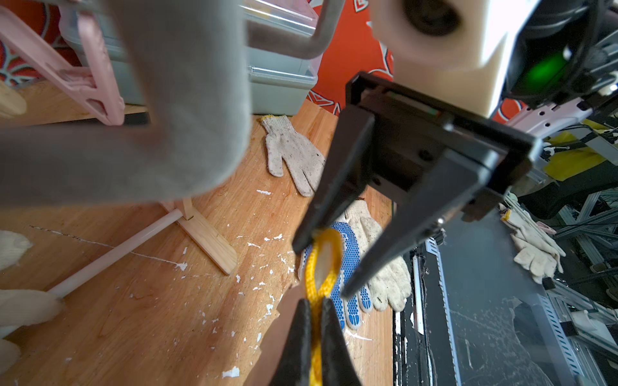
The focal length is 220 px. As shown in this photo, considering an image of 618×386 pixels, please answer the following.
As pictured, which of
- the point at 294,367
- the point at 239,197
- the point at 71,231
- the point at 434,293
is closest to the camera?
the point at 294,367

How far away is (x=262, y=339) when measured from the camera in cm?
27.8

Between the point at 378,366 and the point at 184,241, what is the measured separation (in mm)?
338

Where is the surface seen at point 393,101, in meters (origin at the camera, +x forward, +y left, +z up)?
(0.119, -0.045, 0.044)

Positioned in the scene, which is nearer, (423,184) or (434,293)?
(423,184)

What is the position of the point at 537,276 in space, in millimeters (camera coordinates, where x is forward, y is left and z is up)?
(616, -640, -239)

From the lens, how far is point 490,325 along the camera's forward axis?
0.46 meters

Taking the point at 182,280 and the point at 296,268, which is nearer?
the point at 182,280

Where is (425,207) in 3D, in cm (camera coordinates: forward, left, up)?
(9.7, -5.0, -0.9)

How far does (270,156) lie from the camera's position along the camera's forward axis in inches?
18.36

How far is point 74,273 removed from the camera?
0.775ft

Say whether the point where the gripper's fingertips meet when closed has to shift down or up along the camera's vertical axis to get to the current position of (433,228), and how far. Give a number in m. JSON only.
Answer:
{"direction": "up", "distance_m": 0.028}

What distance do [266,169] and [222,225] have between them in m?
0.15

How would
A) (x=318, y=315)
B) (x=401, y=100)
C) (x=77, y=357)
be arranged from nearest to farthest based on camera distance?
(x=318, y=315)
(x=401, y=100)
(x=77, y=357)

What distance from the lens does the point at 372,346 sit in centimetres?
33.9

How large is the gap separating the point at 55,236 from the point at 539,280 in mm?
1043

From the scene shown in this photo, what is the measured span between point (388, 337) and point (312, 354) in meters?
0.35

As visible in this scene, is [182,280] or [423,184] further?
[182,280]

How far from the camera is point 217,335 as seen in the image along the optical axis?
0.27 m

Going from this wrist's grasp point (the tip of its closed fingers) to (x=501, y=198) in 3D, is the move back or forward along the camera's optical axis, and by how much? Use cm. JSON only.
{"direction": "forward", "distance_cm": 2.1}

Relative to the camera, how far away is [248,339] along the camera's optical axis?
28.2 cm

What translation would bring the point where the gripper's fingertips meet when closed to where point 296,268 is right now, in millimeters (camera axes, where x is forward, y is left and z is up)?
(264, 27, -77)

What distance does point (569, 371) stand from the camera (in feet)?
1.57

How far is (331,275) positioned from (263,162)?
0.38 m

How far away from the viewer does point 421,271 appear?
46.7cm

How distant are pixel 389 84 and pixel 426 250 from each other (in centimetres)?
48.1

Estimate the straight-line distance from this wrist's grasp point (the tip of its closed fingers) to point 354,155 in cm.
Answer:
7.3
